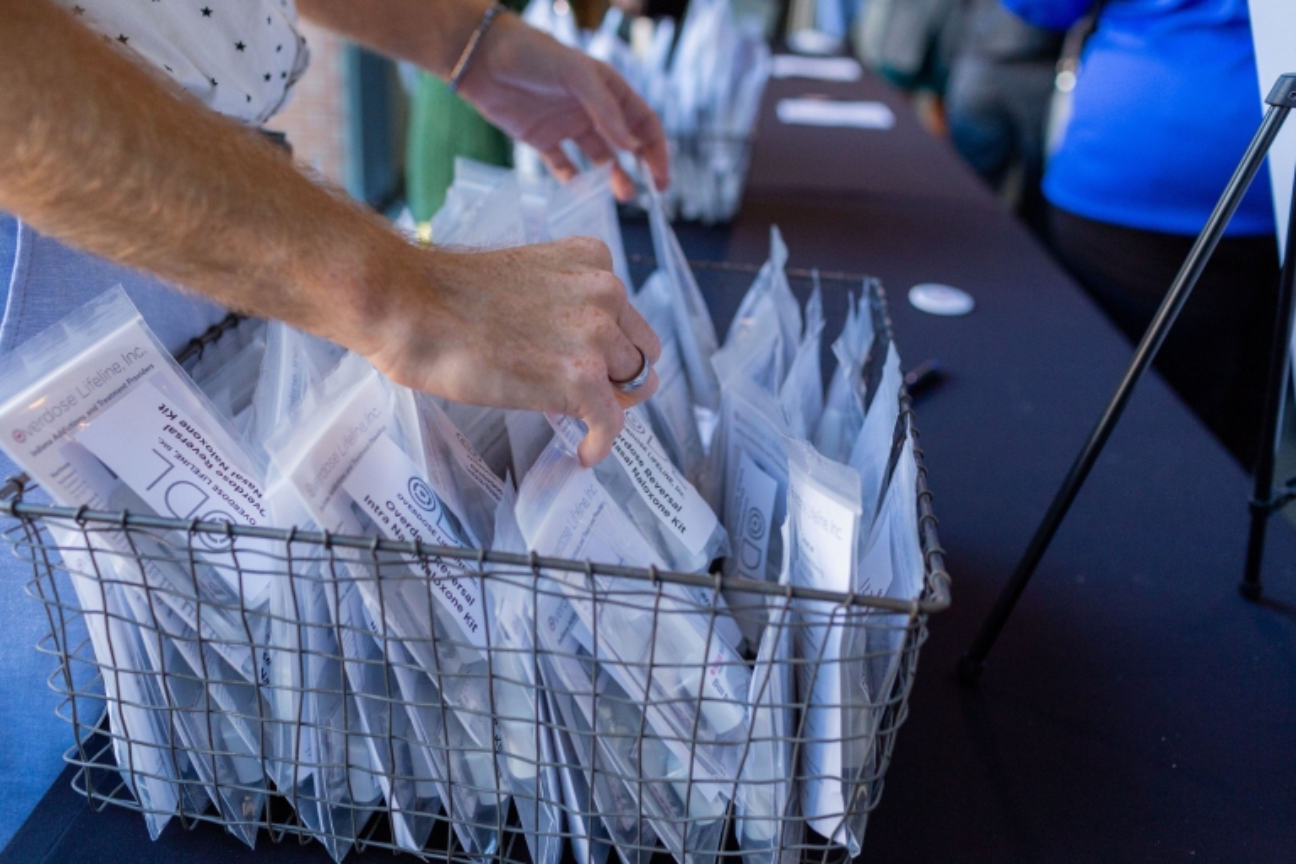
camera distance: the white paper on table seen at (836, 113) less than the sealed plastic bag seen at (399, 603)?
No

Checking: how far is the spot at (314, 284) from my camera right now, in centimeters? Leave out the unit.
41.5

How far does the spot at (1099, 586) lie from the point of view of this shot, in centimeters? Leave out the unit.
64.8

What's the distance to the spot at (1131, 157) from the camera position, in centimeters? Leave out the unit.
120.2

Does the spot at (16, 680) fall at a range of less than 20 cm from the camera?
No

